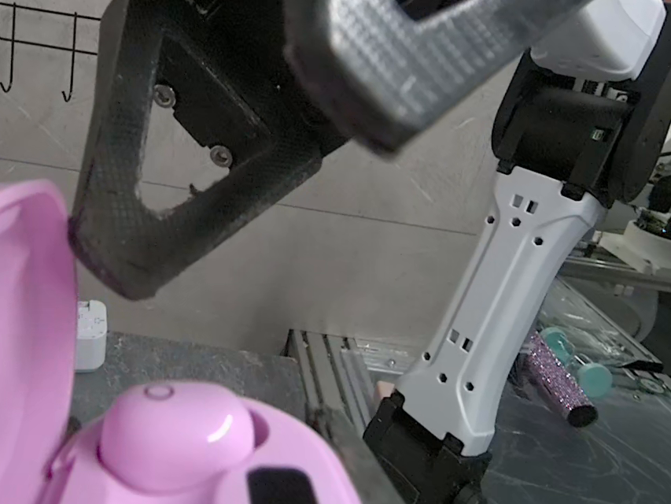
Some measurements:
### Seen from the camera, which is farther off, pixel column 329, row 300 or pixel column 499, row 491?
pixel column 329, row 300

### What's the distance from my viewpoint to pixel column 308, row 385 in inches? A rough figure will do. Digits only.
28

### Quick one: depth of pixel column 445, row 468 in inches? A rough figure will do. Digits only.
17

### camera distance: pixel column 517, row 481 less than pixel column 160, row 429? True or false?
False

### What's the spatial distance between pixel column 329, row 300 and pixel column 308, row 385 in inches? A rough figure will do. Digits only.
5

